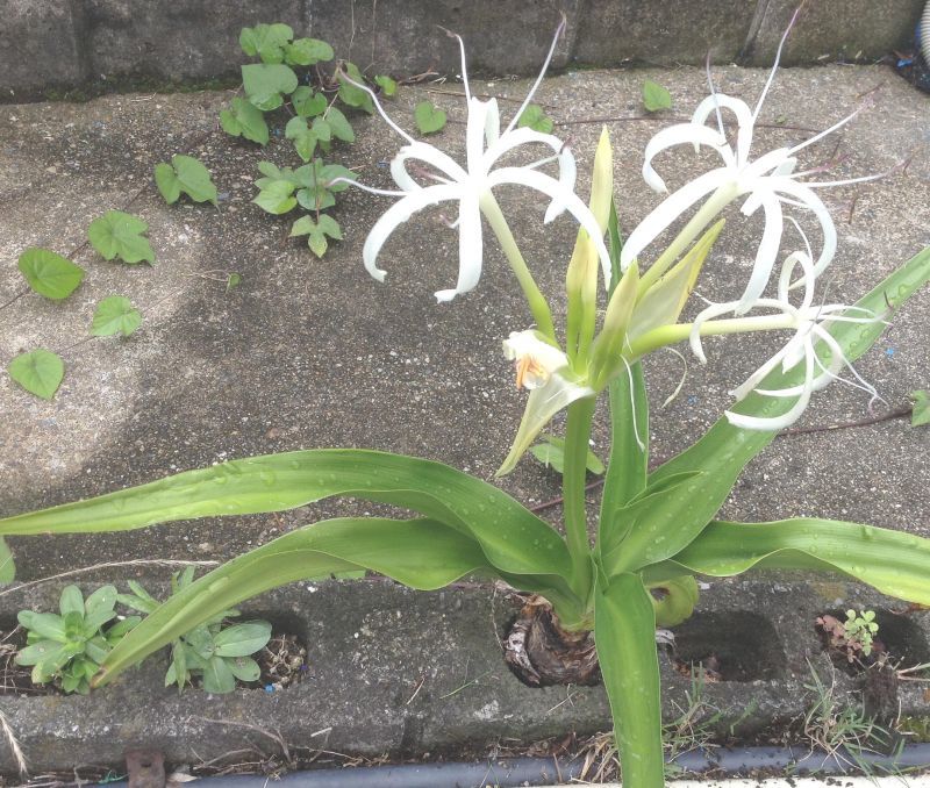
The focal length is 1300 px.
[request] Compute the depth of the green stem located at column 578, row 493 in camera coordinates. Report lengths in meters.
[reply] It's roughly 0.956 m from the lens.
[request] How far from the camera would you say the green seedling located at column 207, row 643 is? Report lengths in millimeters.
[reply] The depth is 1046 mm.
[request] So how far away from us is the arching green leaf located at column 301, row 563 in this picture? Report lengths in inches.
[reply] The camera is 36.0 in from the arching green leaf located at column 301, row 563.
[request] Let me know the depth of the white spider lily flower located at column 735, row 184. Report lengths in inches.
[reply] Around 33.4 in.
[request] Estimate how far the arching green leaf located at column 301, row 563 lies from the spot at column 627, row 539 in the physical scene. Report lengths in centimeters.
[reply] About 24.8 cm.
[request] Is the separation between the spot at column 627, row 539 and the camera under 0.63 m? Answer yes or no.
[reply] No
